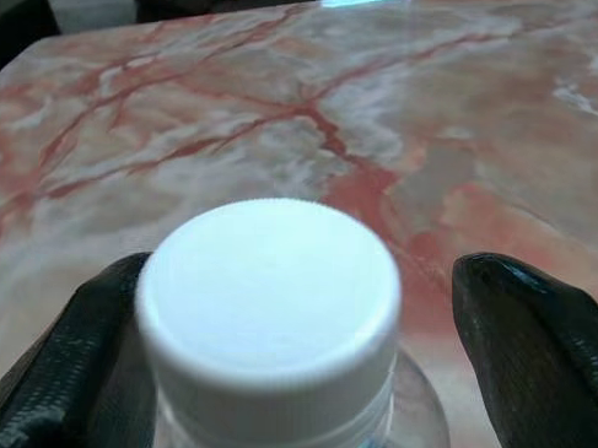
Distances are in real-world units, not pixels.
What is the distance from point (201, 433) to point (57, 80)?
543 mm

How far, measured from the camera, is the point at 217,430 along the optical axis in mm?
62

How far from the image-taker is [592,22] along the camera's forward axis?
0.477 metres

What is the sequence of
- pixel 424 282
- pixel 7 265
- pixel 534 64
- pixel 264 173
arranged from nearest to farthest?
pixel 424 282 < pixel 7 265 < pixel 264 173 < pixel 534 64

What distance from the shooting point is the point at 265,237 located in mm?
67

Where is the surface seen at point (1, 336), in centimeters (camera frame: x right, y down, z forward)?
(-14.8, 5.6, 24.0)

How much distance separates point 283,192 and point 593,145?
196 mm

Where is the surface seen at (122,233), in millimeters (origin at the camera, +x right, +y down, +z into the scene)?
(-106, 6, 295)

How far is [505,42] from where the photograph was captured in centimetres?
46.0

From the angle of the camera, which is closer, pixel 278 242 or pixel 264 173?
pixel 278 242

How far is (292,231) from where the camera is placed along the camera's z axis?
0.068 metres

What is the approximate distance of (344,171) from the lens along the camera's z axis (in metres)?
0.322

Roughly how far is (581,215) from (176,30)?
1.664 ft

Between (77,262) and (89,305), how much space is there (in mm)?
232

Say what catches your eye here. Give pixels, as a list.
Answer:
- small clear water bottle (269, 307)

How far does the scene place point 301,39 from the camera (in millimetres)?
525

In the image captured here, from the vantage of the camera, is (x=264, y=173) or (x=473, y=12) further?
(x=473, y=12)

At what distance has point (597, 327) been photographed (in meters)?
0.069
